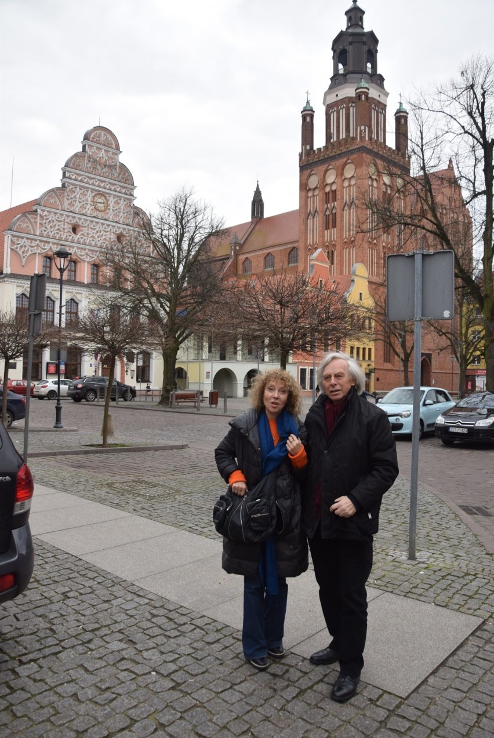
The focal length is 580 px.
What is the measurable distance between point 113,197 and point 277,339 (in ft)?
119

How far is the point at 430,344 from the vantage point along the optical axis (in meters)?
68.7

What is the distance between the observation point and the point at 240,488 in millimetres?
3123

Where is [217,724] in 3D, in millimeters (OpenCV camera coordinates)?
(-138, 1676, 2740)

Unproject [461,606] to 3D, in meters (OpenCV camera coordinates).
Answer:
(1.56, 1.72, 4.21)

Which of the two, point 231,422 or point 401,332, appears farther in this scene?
point 401,332

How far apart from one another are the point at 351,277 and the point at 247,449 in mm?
58144

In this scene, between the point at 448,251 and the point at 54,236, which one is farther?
the point at 54,236

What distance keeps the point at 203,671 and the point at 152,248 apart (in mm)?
35109

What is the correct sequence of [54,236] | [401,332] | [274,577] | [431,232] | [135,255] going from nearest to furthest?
[274,577] → [431,232] → [135,255] → [401,332] → [54,236]

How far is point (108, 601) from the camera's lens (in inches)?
166

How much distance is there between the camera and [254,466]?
316cm

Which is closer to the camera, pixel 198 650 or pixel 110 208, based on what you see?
pixel 198 650

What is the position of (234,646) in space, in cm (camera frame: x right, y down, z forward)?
(-8, 169, 353)

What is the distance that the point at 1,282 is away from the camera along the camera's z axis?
45531mm

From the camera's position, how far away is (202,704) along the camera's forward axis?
290 centimetres

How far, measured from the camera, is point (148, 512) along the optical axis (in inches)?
270

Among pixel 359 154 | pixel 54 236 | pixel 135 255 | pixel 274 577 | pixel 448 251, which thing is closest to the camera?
pixel 274 577

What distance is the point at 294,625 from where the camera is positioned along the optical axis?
150 inches

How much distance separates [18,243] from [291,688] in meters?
48.3

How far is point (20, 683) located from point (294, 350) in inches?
689

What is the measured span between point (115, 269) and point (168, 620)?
96.2 ft

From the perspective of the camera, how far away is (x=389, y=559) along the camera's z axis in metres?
5.35
